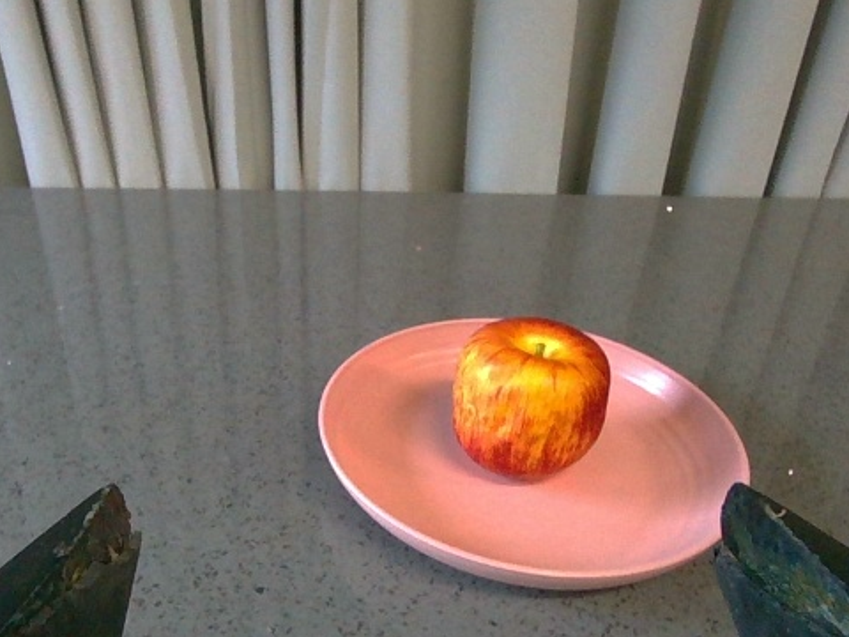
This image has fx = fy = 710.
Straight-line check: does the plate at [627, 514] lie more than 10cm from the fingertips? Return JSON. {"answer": true}
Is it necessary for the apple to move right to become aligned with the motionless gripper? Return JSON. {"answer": false}
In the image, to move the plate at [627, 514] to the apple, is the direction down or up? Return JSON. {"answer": "up"}
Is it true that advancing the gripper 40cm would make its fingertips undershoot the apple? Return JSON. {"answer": false}
